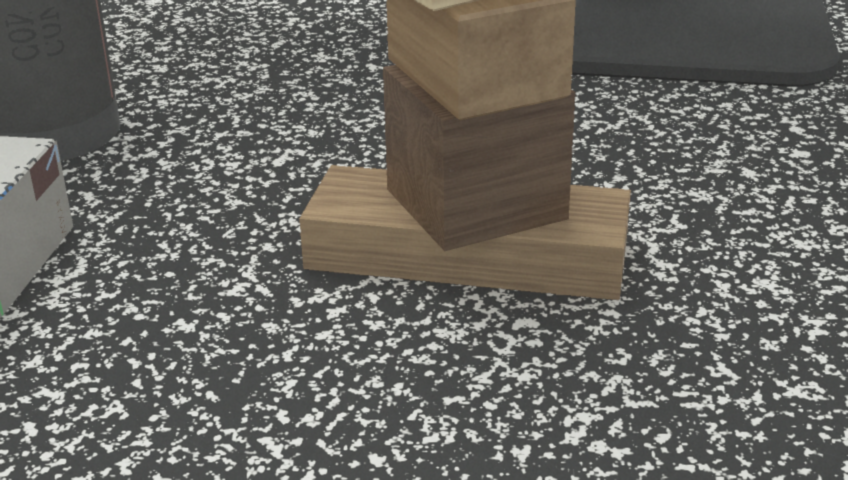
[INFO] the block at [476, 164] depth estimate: 38.7 centimetres
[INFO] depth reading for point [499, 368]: 37.9 centimetres
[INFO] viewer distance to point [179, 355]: 38.8 centimetres
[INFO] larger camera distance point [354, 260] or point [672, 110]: Point [672, 110]
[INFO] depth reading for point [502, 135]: 38.6 centimetres
